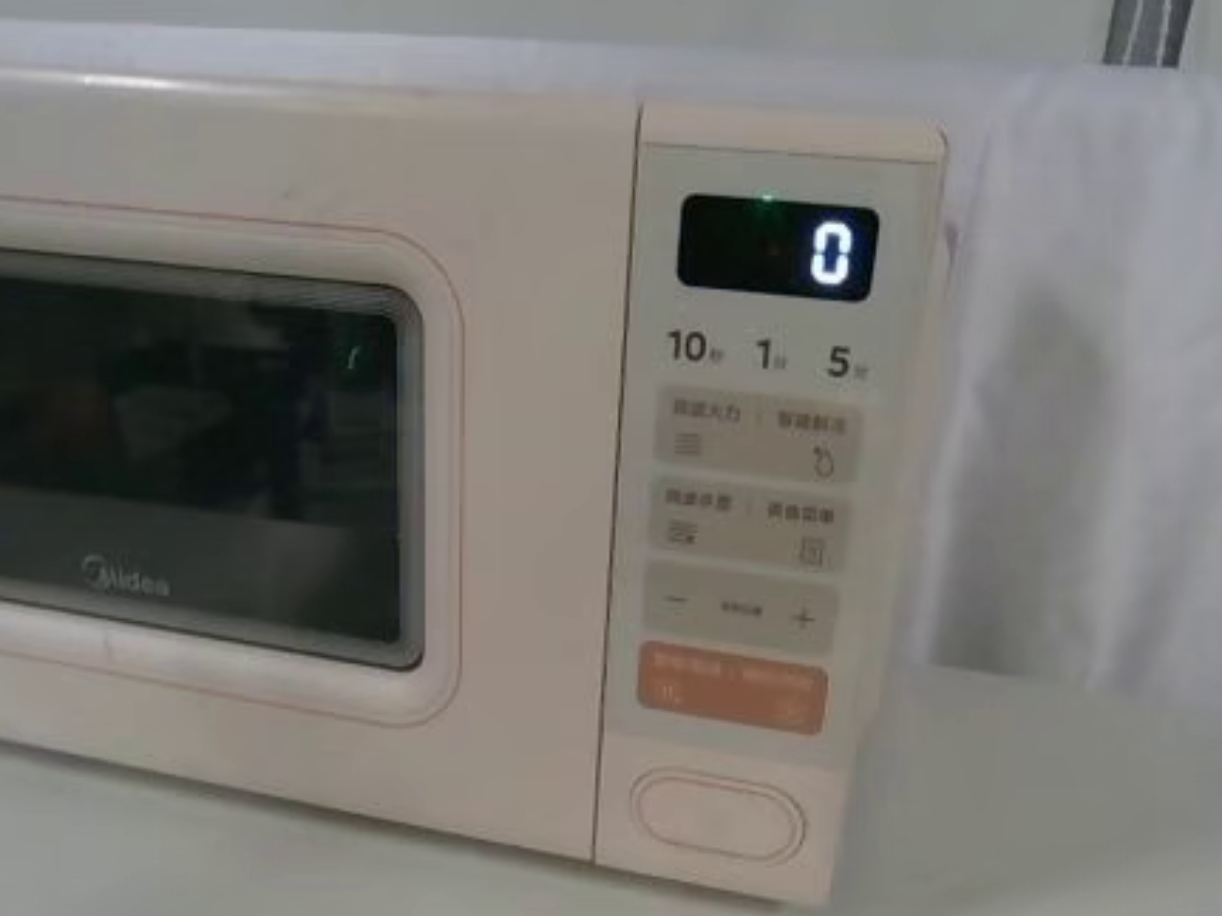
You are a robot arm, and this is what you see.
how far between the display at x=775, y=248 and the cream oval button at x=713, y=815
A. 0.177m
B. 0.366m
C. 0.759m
A

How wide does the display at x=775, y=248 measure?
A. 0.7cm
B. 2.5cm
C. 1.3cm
B

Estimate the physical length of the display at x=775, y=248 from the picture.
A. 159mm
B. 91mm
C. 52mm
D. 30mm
C

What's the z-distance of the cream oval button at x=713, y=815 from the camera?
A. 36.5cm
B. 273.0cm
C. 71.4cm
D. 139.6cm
A

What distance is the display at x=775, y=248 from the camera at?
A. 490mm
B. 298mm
B

